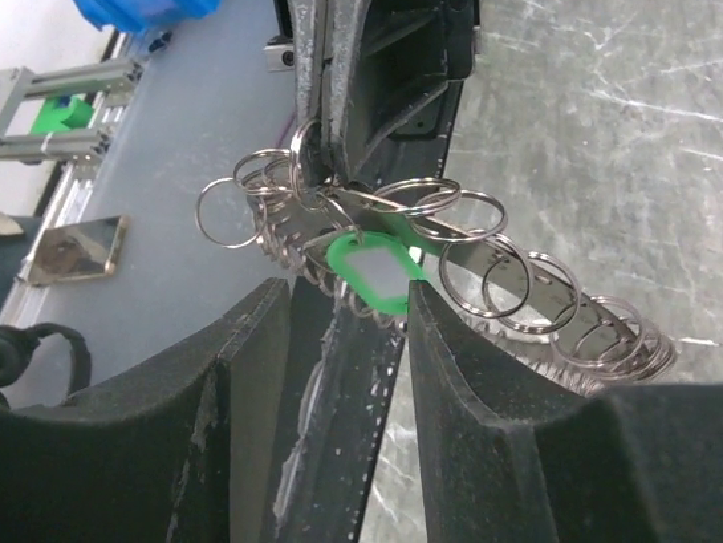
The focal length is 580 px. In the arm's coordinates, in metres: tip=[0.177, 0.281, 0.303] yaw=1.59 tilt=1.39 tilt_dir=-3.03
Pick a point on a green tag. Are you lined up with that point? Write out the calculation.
Green tag: pixel (374, 264)
Spot straight below the gripper: (562, 438)
Offset right in the picture: about 0.006 m (measured in the arm's xy plane; from this camera angle, the point appears left of the landing spot)
Offset up in the picture: about 0.009 m
Picture right, in the arm's axes = (cos(yaw), sin(yaw)) = (cos(1.59), sin(1.59)) = (-0.019, 1.000)
Picture up, in the arm's axes = (-sin(yaw), cos(yaw)) = (-1.000, -0.019)
Move = offset right * picture right + offset up * picture up = 0.006 * (-0.019, 1.000) + 0.009 * (-1.000, -0.019) = (-0.009, 0.006) m
New position = tip + move = (0.177, 0.281) + (-0.009, 0.006) = (0.168, 0.287) m
Distance to move = sqrt((-0.009)^2 + 0.006^2) = 0.011 m
Lined up (within 0.02 m)? 0.011 < 0.02, so yes
